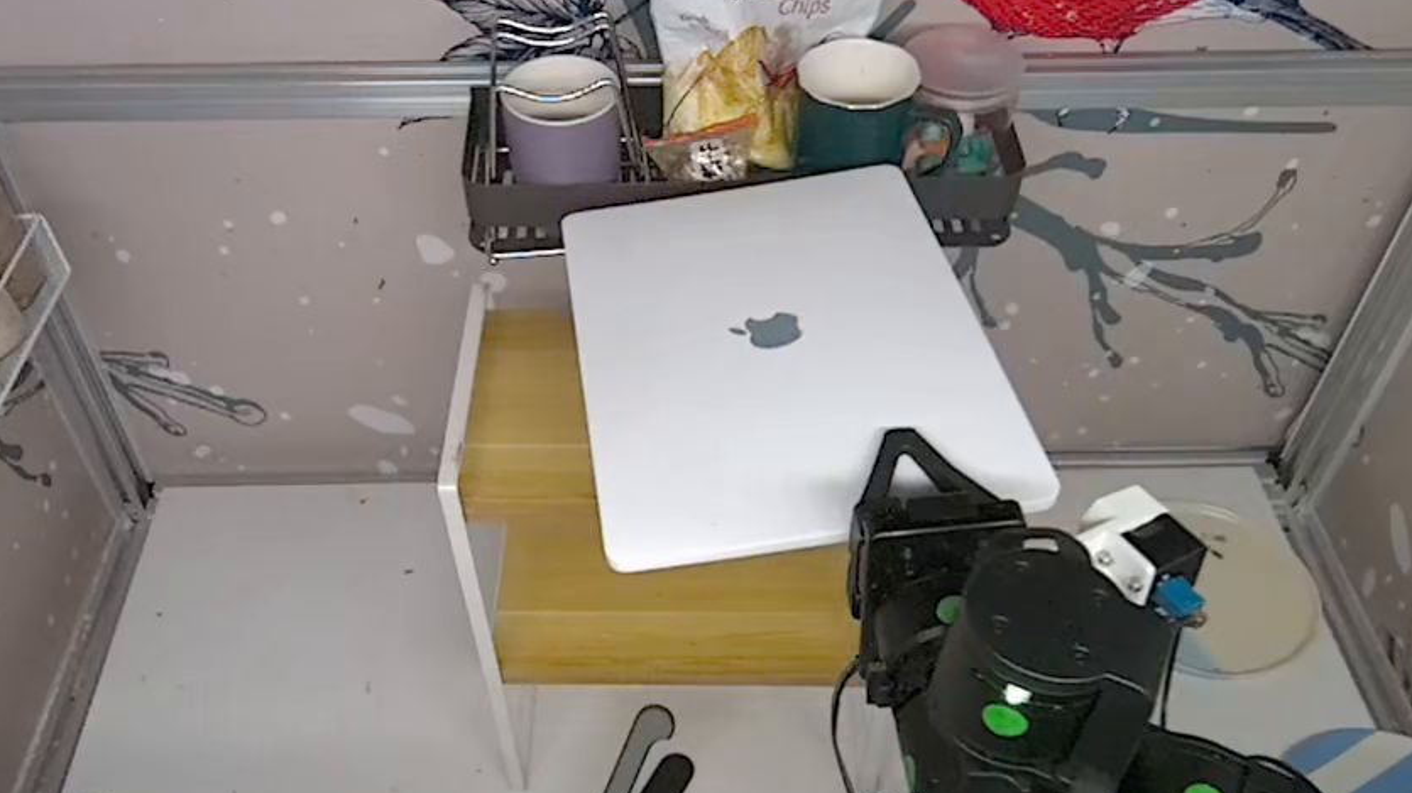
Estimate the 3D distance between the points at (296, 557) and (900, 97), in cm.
70.4
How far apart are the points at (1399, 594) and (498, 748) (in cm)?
83.1
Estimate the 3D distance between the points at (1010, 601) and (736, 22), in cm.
56.5
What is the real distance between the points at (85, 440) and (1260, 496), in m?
1.16
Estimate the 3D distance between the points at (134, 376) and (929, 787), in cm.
98.1
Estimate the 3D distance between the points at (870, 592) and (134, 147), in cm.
78.7
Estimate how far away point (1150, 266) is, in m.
1.14
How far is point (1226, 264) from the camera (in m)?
1.13
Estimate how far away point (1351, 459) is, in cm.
120.4
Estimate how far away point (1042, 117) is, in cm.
102.4
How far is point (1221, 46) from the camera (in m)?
0.96
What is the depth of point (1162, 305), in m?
1.17
